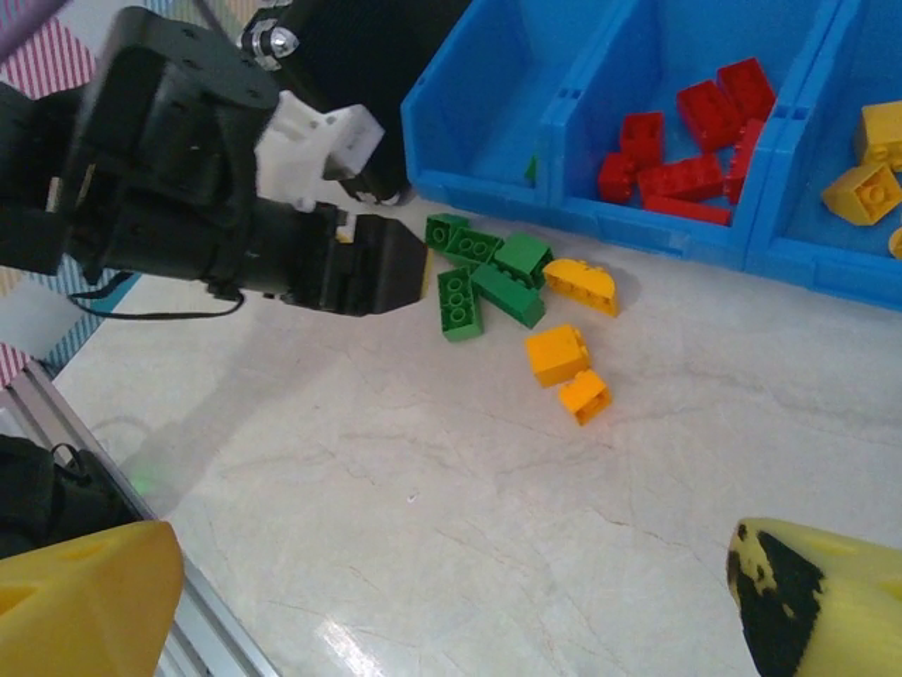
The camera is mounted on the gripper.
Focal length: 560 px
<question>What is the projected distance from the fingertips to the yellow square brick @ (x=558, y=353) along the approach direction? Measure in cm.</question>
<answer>Around 30.5 cm</answer>
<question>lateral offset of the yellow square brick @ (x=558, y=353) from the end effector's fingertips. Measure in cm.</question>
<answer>Right 8.4 cm</answer>
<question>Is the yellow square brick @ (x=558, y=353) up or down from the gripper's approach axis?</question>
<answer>Down</answer>
